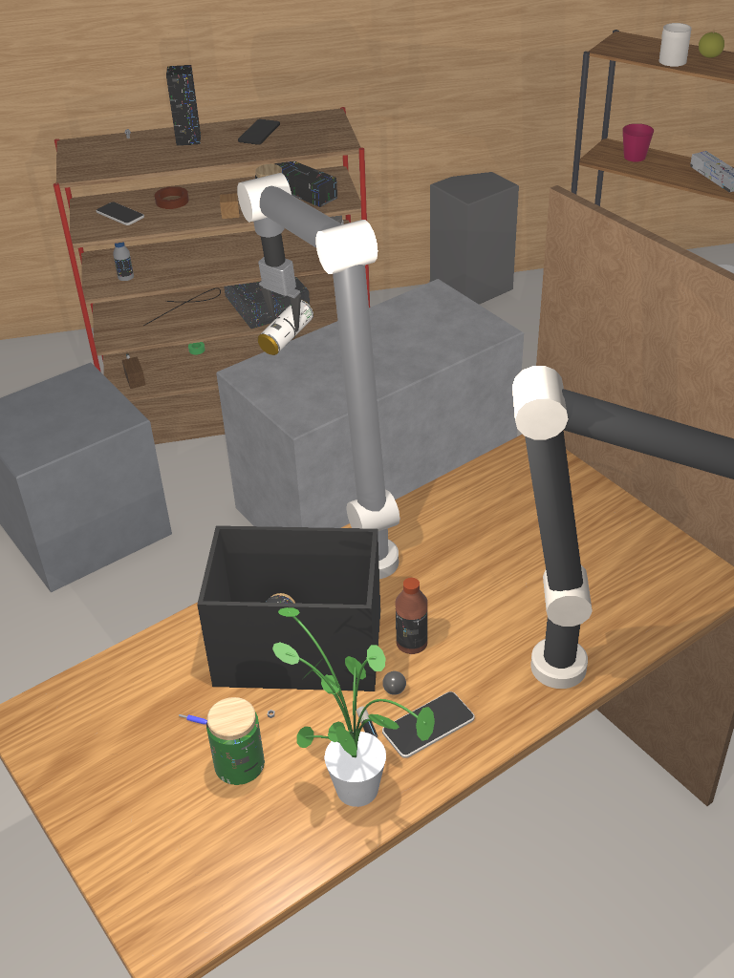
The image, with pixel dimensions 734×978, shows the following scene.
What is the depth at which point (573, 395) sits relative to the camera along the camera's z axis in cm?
171.8

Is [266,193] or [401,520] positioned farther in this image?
[401,520]

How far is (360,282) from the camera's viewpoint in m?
1.958

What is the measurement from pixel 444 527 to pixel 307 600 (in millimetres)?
367

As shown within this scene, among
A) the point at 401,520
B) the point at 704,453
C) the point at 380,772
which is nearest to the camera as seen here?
the point at 704,453

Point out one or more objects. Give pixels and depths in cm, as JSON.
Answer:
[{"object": "bottle", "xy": [411, 618], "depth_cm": 210.3}, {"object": "jar", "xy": [235, 741], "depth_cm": 188.0}]

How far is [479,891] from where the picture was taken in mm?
2597

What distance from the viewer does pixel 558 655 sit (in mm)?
2063

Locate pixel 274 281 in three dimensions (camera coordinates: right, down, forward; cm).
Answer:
(-18.3, -41.2, 228.1)

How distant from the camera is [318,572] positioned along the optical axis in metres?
2.182

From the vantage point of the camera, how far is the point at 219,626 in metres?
2.012

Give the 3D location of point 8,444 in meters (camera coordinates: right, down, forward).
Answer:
(-0.990, -0.123, 3.176)

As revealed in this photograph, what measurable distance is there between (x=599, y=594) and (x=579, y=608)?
320 millimetres

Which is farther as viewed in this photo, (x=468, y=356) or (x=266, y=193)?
(x=468, y=356)

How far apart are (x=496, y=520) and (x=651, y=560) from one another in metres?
0.329

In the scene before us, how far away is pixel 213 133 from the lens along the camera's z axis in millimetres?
3454

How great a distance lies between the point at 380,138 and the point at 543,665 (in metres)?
2.628

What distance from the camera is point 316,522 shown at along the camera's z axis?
325.4 cm
